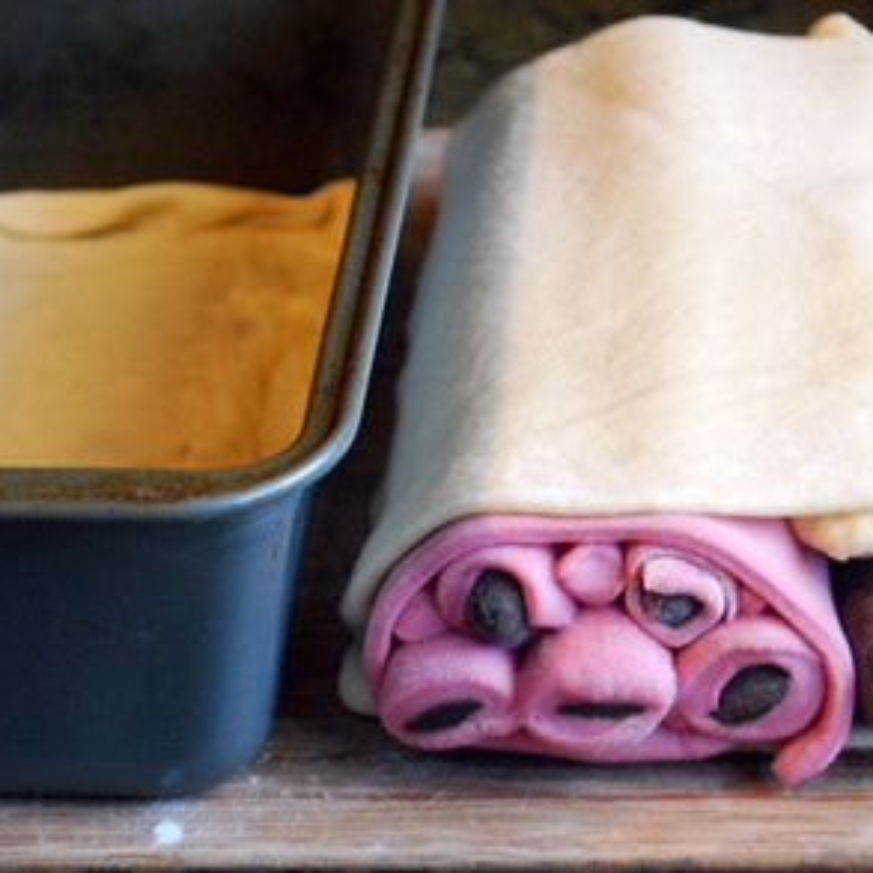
measured depth of the rolled dough log - 0.416 m
the spot at pixel column 859, row 159 depth from viewpoint - 0.445 m
sensor-to-spot at pixel column 84, row 245 distance - 0.518 m
true distance the pink dough swirl at pixel column 615, row 642 to the rolled dough log at pixel column 743, row 308 - 0.064 m
the pink dough swirl z distance from camera - 0.388 m
viewer distance to the spot at pixel column 466, row 582 - 0.391 m
the spot at pixel column 308, row 683 depth value - 0.425 m
distance from the spot at pixel column 84, row 245 to the spot at pixel column 859, row 159 - 0.160 m
